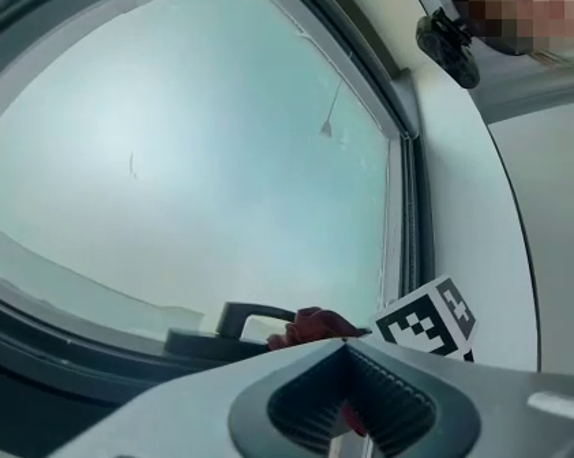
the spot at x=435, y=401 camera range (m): 0.041
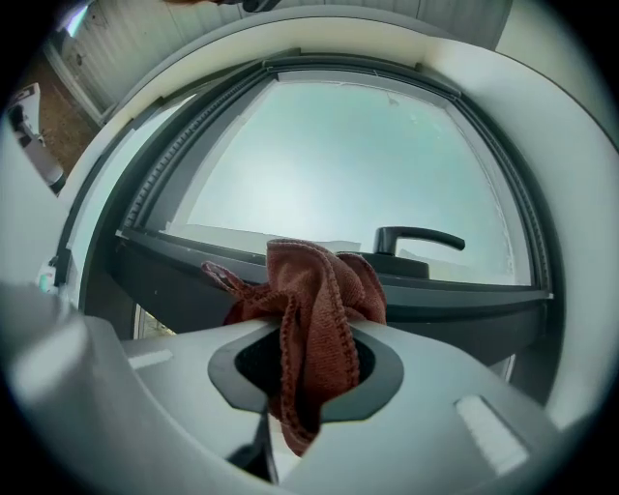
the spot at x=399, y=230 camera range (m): 0.162
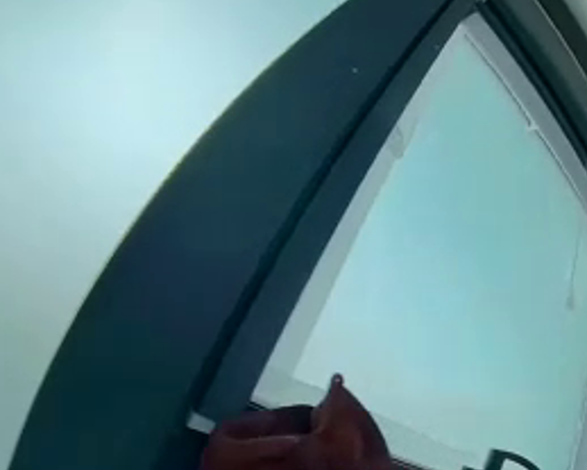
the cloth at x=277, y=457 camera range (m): 0.174
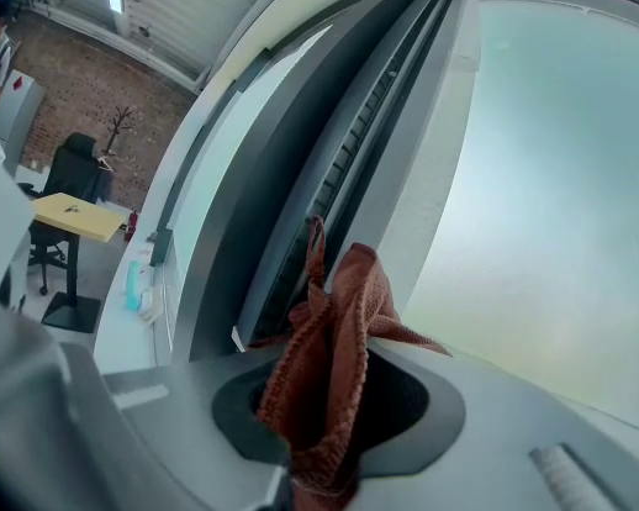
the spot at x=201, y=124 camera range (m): 1.883
